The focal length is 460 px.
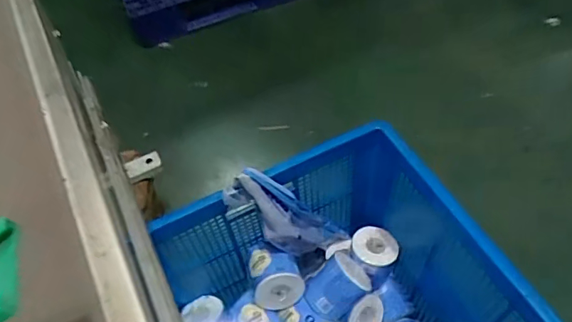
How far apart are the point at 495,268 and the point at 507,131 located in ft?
3.400

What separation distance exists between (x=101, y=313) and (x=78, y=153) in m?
0.215

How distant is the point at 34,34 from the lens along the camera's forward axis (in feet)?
2.370

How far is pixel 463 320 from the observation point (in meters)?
0.933

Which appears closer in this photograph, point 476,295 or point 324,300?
point 476,295

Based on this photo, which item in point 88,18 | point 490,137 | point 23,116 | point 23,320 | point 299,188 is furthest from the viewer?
point 88,18

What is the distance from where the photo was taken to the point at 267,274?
0.933m

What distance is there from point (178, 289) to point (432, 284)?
0.549 m

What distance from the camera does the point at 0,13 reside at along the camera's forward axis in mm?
774

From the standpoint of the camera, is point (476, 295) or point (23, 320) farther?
point (476, 295)

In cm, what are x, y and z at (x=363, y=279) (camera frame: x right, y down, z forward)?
(16.6, 25.3, 99.0)

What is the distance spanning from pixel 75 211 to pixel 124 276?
10.8 centimetres

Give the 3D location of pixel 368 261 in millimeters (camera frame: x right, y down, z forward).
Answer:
(184, 222, 1032)

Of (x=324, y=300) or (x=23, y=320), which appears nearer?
(x=23, y=320)

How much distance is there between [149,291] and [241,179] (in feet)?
1.094

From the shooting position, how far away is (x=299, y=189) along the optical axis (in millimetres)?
941

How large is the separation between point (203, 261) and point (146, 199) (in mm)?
297

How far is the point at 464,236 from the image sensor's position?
0.795m

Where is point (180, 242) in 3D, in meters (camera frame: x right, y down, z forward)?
(-0.198, 0.153, 0.868)

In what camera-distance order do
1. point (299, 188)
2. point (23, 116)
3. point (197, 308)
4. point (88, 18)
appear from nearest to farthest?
point (23, 116)
point (299, 188)
point (197, 308)
point (88, 18)

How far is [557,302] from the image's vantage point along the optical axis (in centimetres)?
134.7

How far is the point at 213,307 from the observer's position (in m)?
1.026

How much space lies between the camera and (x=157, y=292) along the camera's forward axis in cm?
51.0
